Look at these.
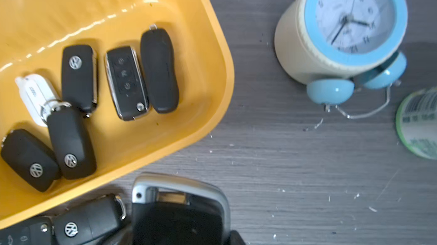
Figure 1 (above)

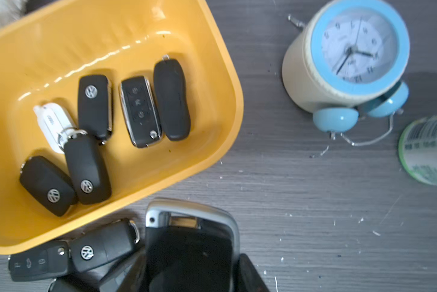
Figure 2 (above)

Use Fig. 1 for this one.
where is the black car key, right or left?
left
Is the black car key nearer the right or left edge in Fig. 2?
left
